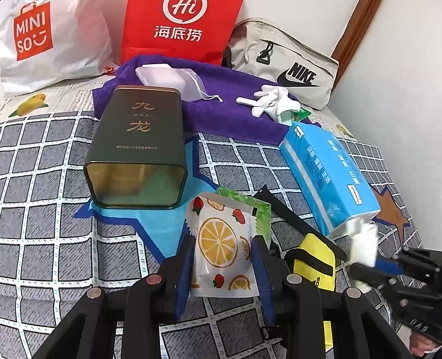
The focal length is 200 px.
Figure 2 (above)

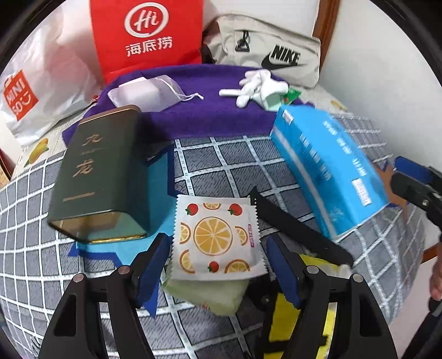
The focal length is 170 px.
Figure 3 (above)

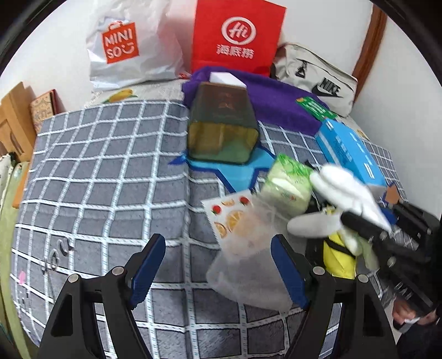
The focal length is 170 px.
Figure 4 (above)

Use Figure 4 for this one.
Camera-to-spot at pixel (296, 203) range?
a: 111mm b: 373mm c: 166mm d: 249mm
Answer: c
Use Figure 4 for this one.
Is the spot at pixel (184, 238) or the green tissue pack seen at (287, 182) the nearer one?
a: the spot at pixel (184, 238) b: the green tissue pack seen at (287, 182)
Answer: a
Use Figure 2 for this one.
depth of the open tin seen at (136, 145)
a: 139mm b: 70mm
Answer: a
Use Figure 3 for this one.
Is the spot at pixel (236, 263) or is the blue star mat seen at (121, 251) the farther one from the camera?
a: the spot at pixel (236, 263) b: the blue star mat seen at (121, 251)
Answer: b
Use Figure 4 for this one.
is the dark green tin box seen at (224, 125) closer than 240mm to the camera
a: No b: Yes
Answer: b
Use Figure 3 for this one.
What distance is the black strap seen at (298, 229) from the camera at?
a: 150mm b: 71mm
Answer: a
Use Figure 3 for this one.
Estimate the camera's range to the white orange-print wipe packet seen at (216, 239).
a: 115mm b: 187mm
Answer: a
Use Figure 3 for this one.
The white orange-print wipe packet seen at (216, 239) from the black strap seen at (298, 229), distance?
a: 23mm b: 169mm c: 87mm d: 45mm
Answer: c
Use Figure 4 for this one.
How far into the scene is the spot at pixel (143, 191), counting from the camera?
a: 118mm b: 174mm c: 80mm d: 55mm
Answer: b
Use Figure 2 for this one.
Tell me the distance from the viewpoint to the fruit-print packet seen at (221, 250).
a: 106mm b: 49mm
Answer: a
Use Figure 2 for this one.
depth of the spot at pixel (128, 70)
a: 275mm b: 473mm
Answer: a
